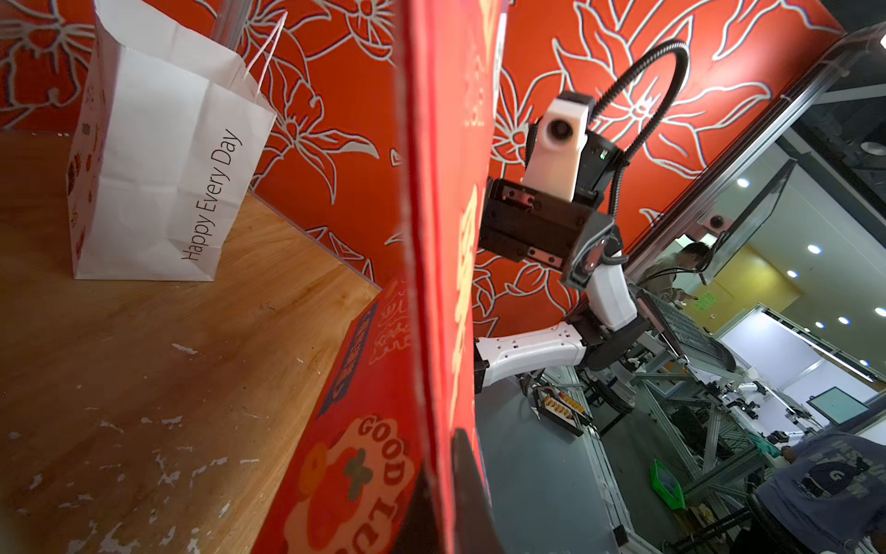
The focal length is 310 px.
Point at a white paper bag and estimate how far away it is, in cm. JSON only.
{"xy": [176, 116], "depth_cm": 34.0}
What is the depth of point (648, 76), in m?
0.619
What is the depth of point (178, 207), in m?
0.397
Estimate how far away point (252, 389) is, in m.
0.403
